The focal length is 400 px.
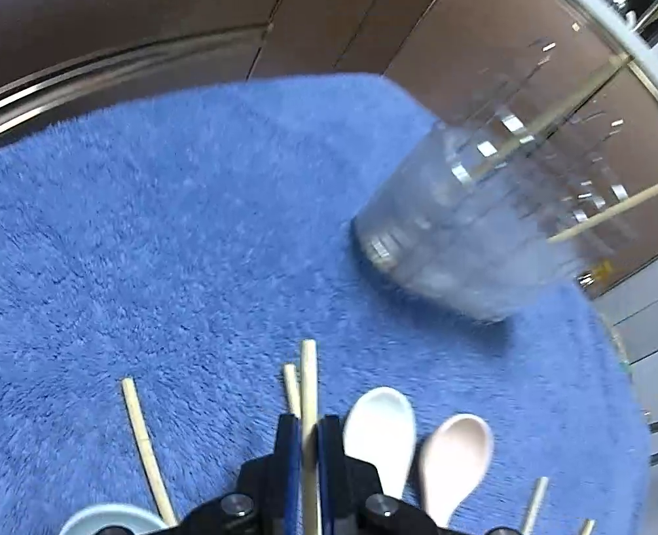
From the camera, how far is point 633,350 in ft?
2.69

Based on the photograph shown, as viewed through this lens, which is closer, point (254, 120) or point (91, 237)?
point (91, 237)

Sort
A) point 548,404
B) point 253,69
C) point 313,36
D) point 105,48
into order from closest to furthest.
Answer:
point 548,404 → point 105,48 → point 253,69 → point 313,36

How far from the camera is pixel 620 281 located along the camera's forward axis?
92.6 cm

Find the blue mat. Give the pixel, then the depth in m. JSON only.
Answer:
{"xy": [54, 273], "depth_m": 0.163}

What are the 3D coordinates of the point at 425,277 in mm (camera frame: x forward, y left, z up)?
(247, -61, -5)

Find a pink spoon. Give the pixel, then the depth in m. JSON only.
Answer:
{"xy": [454, 456], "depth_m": 0.191}

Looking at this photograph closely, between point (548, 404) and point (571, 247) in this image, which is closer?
point (571, 247)

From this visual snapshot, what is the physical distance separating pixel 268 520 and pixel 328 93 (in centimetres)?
36.3

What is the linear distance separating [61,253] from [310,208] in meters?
0.15

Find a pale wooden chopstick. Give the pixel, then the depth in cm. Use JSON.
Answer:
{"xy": [311, 378], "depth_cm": 13.8}

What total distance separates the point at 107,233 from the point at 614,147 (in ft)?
3.47

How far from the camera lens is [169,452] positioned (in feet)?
0.49

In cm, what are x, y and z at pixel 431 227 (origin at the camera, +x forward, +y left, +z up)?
(21.8, -5.7, 2.3)

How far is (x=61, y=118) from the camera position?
12.87 inches

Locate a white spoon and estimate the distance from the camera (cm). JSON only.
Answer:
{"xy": [380, 424], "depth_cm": 17.9}

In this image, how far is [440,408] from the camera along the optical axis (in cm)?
22.7

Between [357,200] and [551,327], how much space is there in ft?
0.72

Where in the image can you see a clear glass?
(480, 207)

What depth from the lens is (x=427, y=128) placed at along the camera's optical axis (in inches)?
16.22

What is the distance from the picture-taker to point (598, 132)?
791mm

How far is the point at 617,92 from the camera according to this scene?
709mm
